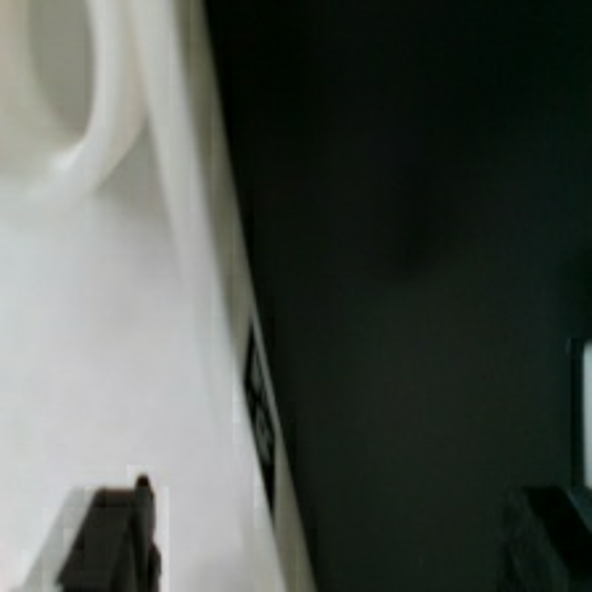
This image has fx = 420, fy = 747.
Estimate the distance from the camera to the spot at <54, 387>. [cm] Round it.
11

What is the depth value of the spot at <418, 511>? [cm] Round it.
13

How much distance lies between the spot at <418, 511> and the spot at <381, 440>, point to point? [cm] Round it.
2

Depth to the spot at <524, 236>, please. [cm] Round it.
11

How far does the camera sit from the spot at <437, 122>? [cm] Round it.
11

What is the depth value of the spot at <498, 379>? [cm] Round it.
12

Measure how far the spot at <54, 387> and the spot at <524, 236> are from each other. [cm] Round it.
13

